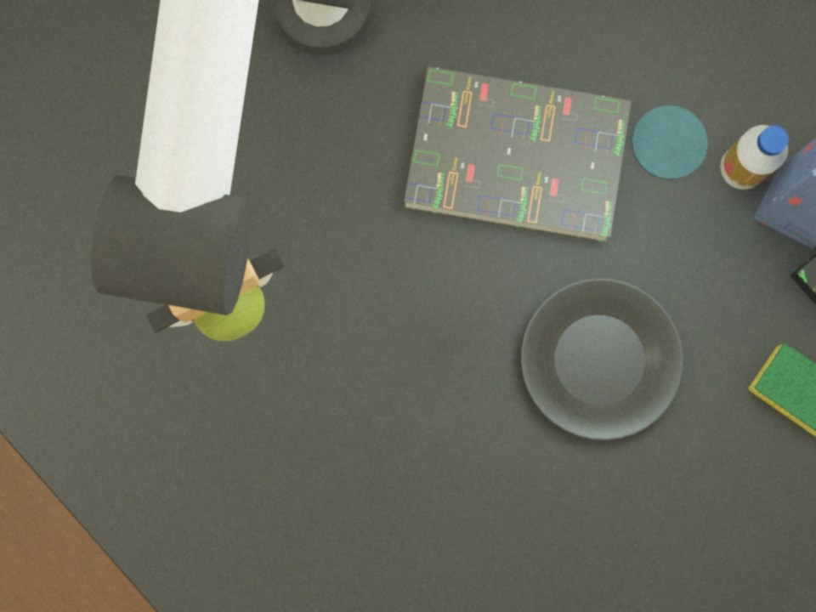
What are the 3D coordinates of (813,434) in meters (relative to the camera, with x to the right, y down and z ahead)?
(0.457, 0.145, 1.365)

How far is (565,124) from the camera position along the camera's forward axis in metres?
1.38

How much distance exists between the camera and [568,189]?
137.4cm

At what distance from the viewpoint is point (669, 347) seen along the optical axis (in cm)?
136.6

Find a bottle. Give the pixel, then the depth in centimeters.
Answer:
[755, 156], 131.3 centimeters

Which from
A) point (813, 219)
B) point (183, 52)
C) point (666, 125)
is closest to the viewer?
point (183, 52)

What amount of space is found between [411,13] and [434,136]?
0.16m

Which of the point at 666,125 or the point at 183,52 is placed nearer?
the point at 183,52

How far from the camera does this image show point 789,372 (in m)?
1.35

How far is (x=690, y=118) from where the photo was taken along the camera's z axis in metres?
1.41

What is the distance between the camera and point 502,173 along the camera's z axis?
4.516ft

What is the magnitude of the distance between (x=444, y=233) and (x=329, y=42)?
10.08 inches

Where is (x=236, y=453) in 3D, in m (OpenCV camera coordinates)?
(-0.193, 0.166, 1.365)

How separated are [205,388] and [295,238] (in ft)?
0.66

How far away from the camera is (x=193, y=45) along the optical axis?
80.9cm

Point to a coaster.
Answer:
(669,142)

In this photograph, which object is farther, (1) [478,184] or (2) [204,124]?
(1) [478,184]

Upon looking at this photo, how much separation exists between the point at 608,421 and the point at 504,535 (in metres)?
0.17

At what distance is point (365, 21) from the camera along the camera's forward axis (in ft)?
4.62
